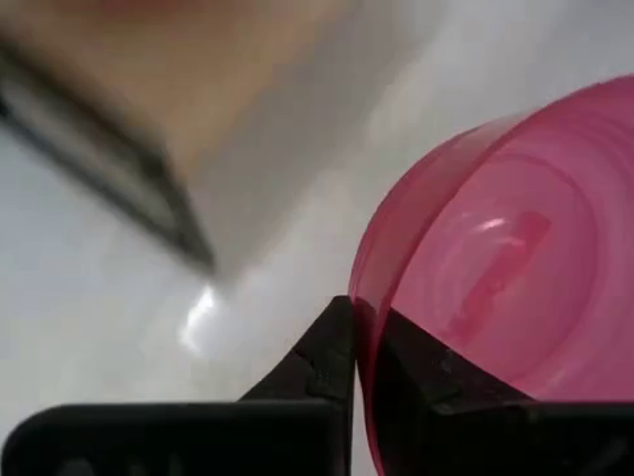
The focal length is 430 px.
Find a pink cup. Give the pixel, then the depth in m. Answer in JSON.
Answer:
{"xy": [526, 304], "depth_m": 0.153}

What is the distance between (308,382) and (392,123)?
0.318 m

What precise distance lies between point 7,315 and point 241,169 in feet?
0.592

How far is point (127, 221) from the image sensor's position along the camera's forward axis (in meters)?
0.298

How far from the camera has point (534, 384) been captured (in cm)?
15.4

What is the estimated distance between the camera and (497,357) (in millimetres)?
153

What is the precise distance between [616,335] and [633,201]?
49mm

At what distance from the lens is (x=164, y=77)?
16.5cm

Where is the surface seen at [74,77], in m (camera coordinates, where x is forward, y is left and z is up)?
(0.160, 0.091, 0.060)

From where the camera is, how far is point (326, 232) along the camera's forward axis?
32.1 cm

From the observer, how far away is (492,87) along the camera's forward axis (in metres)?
0.376

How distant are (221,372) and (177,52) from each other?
0.656 ft

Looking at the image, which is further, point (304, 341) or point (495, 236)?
point (495, 236)

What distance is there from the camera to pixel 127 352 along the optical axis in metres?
0.277

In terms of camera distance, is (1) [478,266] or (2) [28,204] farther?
(2) [28,204]

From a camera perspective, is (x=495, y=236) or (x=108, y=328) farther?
(x=108, y=328)

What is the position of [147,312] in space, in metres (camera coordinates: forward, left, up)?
(0.285, 0.114, -0.050)

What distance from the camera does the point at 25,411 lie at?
0.850ft
